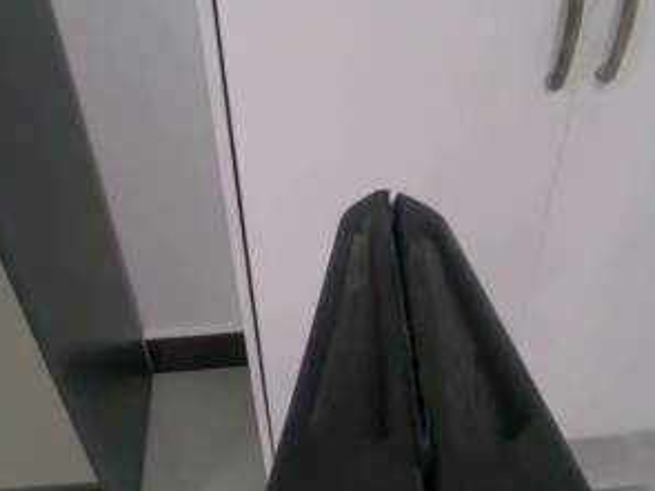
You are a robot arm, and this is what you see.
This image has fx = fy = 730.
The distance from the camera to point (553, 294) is 70.5 cm.
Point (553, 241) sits 65.5 cm from the camera.
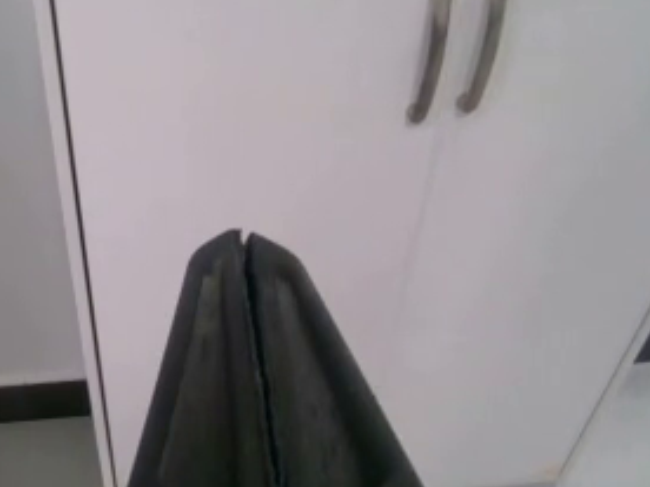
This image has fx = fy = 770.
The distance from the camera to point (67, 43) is 46.9 cm.
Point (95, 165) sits 52.9 cm from the camera.
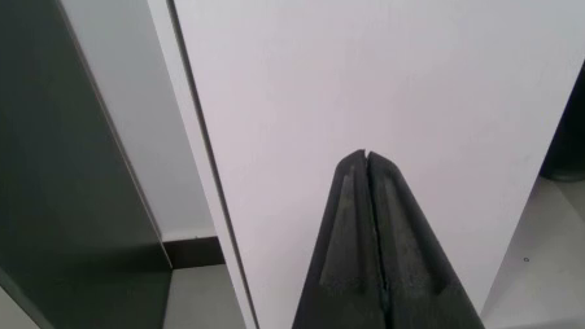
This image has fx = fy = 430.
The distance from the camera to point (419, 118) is 29.3 cm.
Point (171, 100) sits 60.5 cm from the camera.
